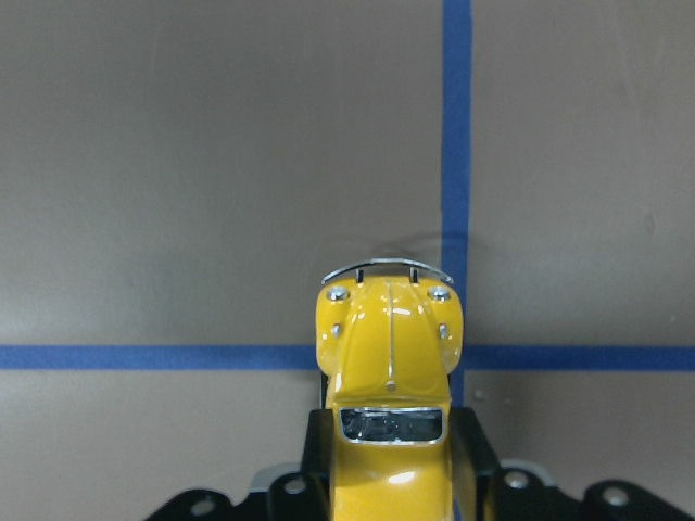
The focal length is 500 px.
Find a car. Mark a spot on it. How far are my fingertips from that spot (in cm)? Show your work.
Where the fingertips would meet: at (389, 443), depth: about 16.0 cm
Car: at (389, 315), depth: about 15.1 cm
Forward = object depth - fingertip depth = 15.1 - 16.0 = -0.9 cm
Right of the fingertips: about -0.1 cm
Down from the fingertips: about -4.2 cm
Distance = sqrt(forward^2 + right^2 + down^2) = sqrt((-0.9)^2 + (-0.1)^2 + (-4.2)^2) = 4.3 cm
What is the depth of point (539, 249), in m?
0.191
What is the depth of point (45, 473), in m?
0.205
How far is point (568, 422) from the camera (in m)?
0.199
